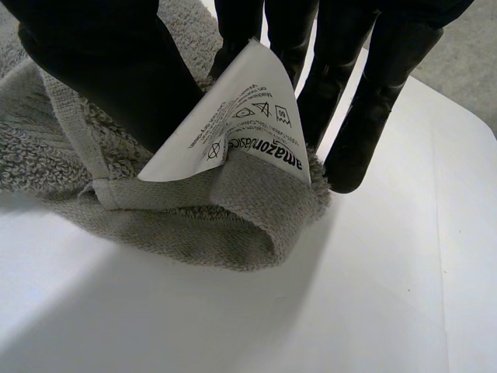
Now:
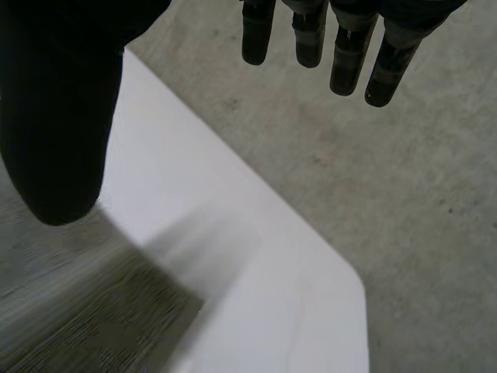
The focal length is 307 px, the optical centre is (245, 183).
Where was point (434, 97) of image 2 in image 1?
out of view
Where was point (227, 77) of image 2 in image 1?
out of view
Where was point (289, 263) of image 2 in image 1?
[405, 98]
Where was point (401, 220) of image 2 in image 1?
out of view
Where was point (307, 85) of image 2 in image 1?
out of view
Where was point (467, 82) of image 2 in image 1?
out of view
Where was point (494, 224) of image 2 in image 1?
out of view
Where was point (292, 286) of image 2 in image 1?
[415, 113]
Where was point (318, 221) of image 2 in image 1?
[423, 70]
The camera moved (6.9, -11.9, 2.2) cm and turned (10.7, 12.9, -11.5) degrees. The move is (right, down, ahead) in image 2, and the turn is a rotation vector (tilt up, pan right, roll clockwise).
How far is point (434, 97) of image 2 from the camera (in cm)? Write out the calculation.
In image 1: out of view, so can't triangulate
Depth by eye ~ 50.4 cm
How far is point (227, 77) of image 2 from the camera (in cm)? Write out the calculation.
In image 1: out of view, so can't triangulate
Depth by eye ~ 60.8 cm
